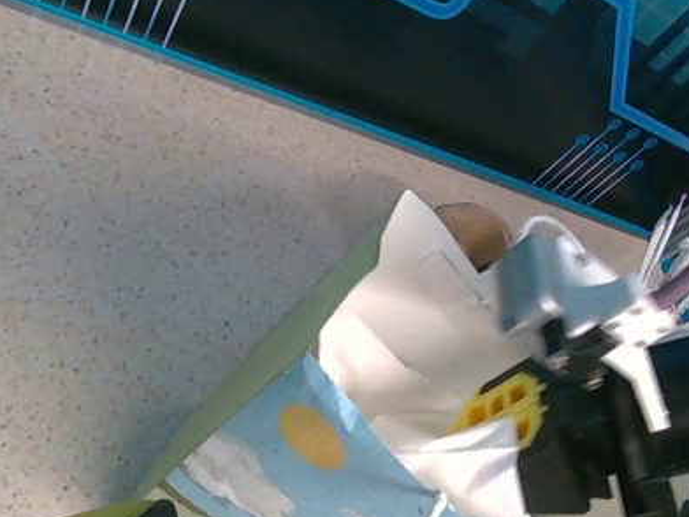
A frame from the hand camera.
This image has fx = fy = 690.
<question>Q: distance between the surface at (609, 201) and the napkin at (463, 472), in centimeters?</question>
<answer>~78.2 cm</answer>
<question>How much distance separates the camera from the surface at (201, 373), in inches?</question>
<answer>~20.3 in</answer>
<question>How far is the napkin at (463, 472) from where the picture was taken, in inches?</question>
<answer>~11.5 in</answer>
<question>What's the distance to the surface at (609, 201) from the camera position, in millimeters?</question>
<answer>~974 mm</answer>
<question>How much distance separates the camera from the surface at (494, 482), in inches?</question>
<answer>~11.2 in</answer>
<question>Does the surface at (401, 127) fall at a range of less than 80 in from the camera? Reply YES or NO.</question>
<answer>YES</answer>
